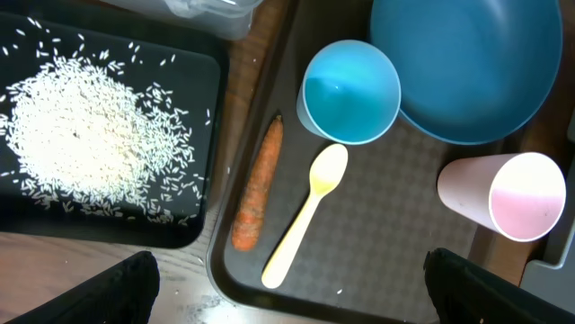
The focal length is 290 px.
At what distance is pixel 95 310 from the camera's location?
7.0 centimetres

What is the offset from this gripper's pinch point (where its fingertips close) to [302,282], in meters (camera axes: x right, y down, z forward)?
(0.014, 0.091, 0.210)

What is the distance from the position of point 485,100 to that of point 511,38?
7.0 cm

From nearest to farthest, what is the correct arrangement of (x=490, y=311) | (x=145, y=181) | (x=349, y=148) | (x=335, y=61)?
(x=490, y=311), (x=335, y=61), (x=145, y=181), (x=349, y=148)

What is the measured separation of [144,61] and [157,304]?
235mm

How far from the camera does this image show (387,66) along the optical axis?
8.68 inches

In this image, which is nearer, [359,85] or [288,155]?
[359,85]

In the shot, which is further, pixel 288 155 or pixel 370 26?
pixel 288 155

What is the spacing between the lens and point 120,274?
0.261 ft

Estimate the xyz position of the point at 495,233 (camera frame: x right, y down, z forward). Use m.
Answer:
(0.245, 0.084, 0.343)

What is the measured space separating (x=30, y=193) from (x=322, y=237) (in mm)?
276

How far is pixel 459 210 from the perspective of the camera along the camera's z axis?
0.29 metres

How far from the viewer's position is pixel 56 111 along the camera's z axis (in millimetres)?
259

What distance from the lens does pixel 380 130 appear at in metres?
0.22

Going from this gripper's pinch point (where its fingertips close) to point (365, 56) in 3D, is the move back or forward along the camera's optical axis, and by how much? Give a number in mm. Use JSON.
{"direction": "forward", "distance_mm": 133}

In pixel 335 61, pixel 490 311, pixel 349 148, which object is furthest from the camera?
pixel 349 148

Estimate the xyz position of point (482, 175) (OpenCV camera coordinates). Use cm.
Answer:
(17.0, 1.2, 25.6)

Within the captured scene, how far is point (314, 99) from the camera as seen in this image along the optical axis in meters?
0.29

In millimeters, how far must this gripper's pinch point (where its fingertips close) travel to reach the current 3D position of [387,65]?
181

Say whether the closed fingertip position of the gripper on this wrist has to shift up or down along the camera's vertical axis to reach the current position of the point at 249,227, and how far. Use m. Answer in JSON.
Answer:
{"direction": "down", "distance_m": 0.026}

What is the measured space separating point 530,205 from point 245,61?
0.30 m

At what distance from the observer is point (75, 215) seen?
26.7 cm

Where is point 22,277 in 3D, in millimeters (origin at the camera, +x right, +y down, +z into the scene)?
(-246, 106, 266)

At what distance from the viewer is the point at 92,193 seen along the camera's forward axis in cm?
26.8

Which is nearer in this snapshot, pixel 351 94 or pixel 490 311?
pixel 490 311

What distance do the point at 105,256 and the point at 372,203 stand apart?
271mm

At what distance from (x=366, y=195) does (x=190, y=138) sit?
189mm
